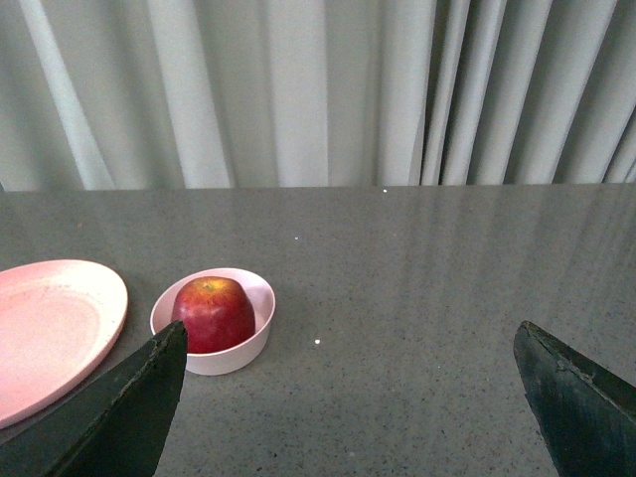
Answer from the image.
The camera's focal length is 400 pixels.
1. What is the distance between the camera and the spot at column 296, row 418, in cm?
33.6 cm
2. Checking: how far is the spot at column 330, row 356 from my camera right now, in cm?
39.4 cm
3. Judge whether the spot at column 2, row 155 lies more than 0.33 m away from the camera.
Yes
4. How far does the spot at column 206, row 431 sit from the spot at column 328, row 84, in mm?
524 mm
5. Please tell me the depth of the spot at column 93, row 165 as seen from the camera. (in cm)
71.9 cm
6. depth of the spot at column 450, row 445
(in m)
0.314 m
